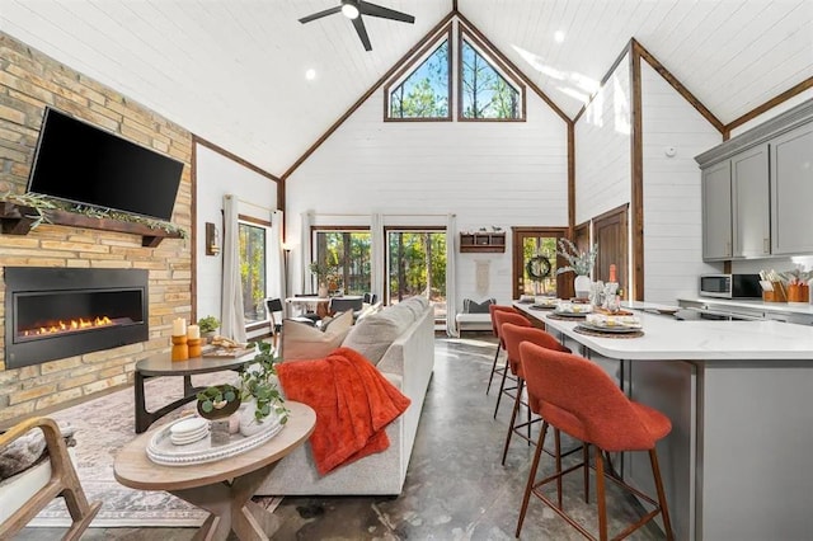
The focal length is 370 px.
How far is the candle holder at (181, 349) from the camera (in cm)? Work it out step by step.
Edges: (179, 335), (180, 361)
Actual span ~ 20.0 cm
Span in the image = sqrt((180 - 179)**2 + (361 - 335)**2) = 26 px
Distance = focal length * actual span / span in the image = 370 * 20.0 / 26 = 284.6 cm
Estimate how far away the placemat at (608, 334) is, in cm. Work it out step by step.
Edges: (573, 330), (643, 335)
Actual span ~ 33.7 cm
Span in the image = sqrt((643 - 573)**2 + (335 - 330)**2) = 70 px
Distance = focal length * actual span / span in the image = 370 * 33.7 / 70 = 178.1 cm
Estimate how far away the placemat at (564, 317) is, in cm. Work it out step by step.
Edges: (546, 316), (585, 317)
Actual span ~ 27.1 cm
Span in the image = sqrt((585 - 546)**2 + (317 - 316)**2) = 39 px
Distance = focal length * actual span / span in the image = 370 * 27.1 / 39 = 257.1 cm
